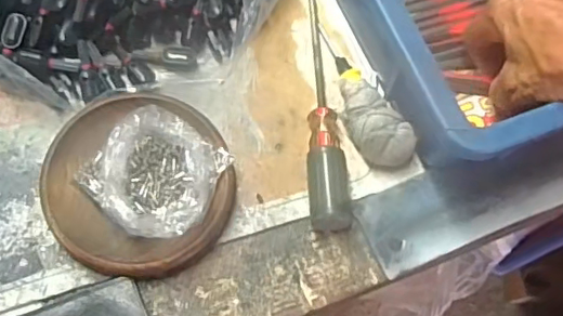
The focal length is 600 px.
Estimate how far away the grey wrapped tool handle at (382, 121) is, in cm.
38.0
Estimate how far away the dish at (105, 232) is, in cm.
36.3
